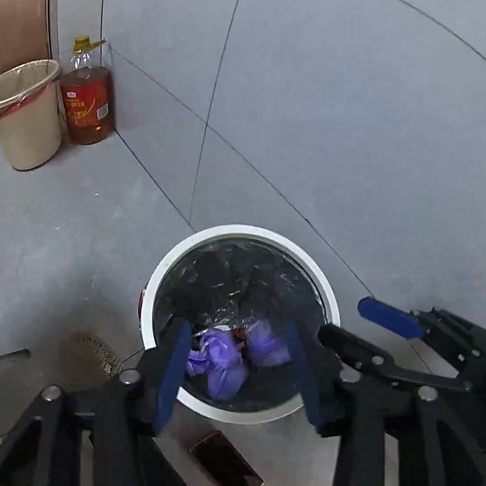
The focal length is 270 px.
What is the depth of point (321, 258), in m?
0.384
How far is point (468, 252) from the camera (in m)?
0.200
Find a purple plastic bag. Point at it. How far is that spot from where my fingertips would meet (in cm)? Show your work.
Where the fingertips would meet: pixel (239, 323), depth ≈ 13.1 cm
Purple plastic bag: pixel (266, 350), depth ≈ 42.3 cm
Forward = object depth - fingertip depth = 42.3 - 13.1 = 29.2 cm
Right of the fingertips ≈ 4.4 cm
Down from the fingertips ≈ 12.4 cm
Straight-line distance = sqrt(forward^2 + right^2 + down^2) = sqrt(29.2^2 + 4.4^2 + 12.4^2) = 32.0 cm
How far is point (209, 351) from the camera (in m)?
0.410
